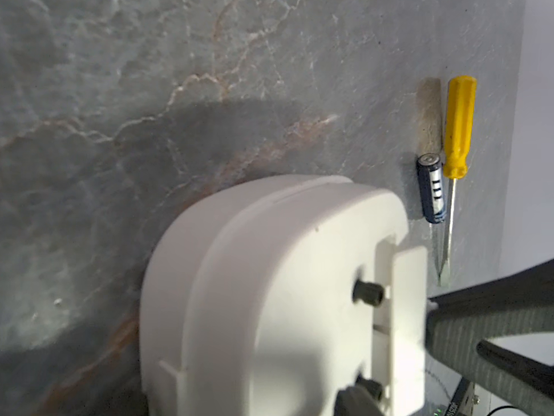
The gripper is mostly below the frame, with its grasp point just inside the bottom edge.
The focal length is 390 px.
Input: For the fingers to point straight at the yellow-handled screwdriver, how much horizontal and vertical travel is needed? Measure in cm. Tell me briefly.
Output: That's 15.1 cm right and 2.8 cm up.
Input: how much do we shift the wrist sideways to center the fingers on the tiny dark blue cylindrical battery
Measure in cm. Tell me briefly.
Output: Estimate: 12.2 cm right.
Input: How far is it, along the gripper's heading, from the fingertips to the tiny dark blue cylindrical battery? Measure in cm. Tell me briefly.
Output: 15.8 cm or so.
Input: How far forward is the yellow-handled screwdriver, measured from the fingertips along where the gripper points? Measure in cm. Tell me briefly.
Output: 19.6 cm or so.
